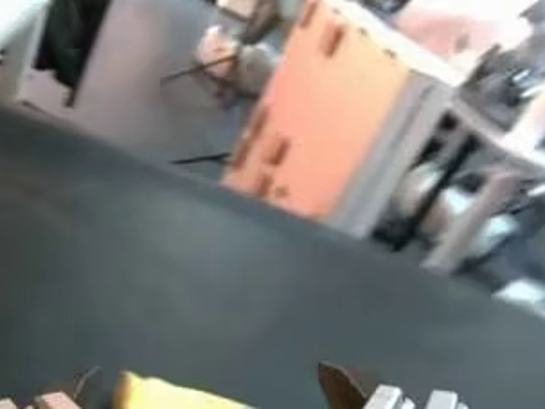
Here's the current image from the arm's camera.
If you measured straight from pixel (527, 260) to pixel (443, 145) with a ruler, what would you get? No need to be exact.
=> Roughly 0.9 meters.
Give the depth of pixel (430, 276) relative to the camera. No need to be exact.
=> Roughly 0.6 meters.
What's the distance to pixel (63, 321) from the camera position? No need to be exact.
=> Roughly 0.3 meters.
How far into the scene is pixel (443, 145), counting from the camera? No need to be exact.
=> Roughly 4.0 meters.
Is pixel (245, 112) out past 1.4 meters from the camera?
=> Yes.
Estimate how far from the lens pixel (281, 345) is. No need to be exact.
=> Roughly 0.4 meters.
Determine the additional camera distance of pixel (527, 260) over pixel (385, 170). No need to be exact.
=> Roughly 2.3 meters.
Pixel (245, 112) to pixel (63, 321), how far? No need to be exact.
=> Roughly 3.2 meters.
